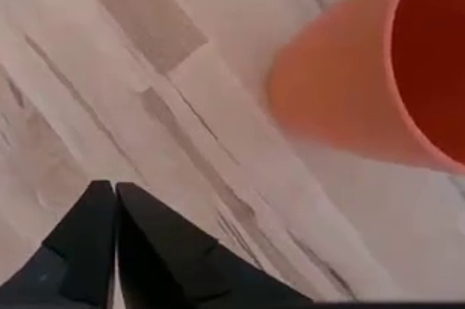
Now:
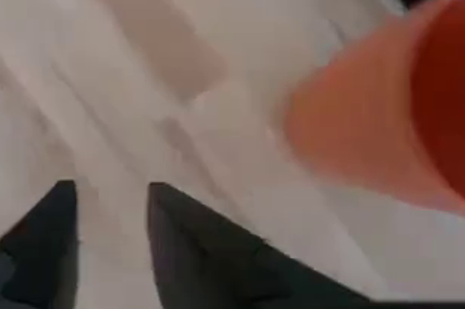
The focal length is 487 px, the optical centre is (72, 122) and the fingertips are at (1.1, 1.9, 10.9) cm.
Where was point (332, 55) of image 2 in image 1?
[310, 21]
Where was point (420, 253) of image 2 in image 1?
[397, 216]
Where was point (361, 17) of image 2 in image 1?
out of view
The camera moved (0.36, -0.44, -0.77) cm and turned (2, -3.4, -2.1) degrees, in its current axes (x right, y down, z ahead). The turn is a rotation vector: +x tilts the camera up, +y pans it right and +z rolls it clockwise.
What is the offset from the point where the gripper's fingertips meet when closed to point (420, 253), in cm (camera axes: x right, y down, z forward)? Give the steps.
Same point in image 1: (397, 216)
Lens distortion: small
With the camera's turn undone = (397, 216) rotated by (-2, 3.4, 2.1) degrees = (439, 251)
Disparity in x = 439 - 420 = 19 px
Pixels from centre = 439 - 72 = 367 px
Depth = (focal length * move right - pixels from centre * move ahead) / disparity = (487 * 0.36 - 367 * (-0.77)) / 19 = (175.32 - (-282.59)) / 19 = 457.91 / 19 = 24.1 cm
Right of the camera: about 17.5 cm
Down from the camera: about 6.6 cm
Offset = (right, down, depth) - fingertips = (17.5, 6.6, 24.1) - (1.1, 1.9, 10.9) = (16.4, 4.7, 13.2) cm
Between the fingers? no
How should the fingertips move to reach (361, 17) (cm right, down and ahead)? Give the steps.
Same point in image 1: out of view, so can't triangulate
Depth: about 24.7 cm
Right of the camera: about 14.8 cm
Down from the camera: about -5.4 cm
Offset = (right, down, depth) - fingertips = (14.8, -5.4, 24.7) - (1.1, 1.9, 10.9) = (13.7, -7.3, 13.8) cm
Between the fingers? no
